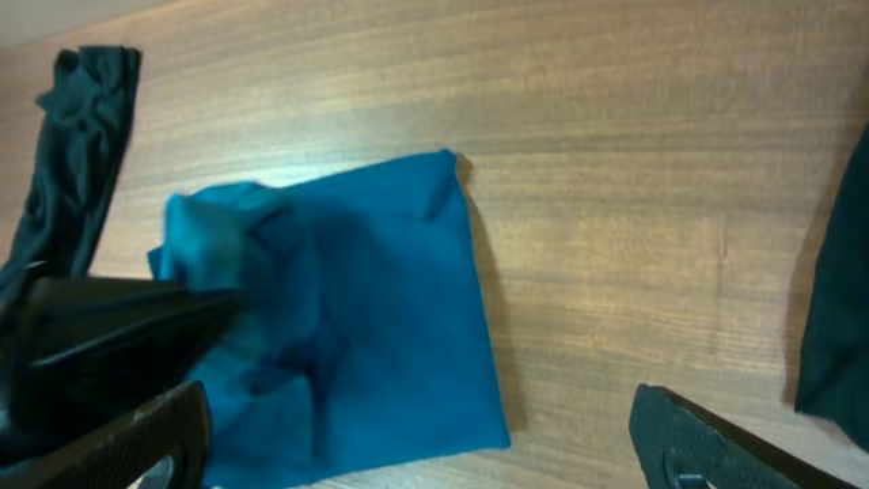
- If I poke the dark garment located at [834, 367] on its left side, will it slide toward the centre of the photo? Format: JSON
- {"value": "no"}
- If this photo were placed immediately to the left of another photo, would the dark garment located at [834, 367] be closer to the join than to this photo's outer edge? Format: JSON
- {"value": "yes"}
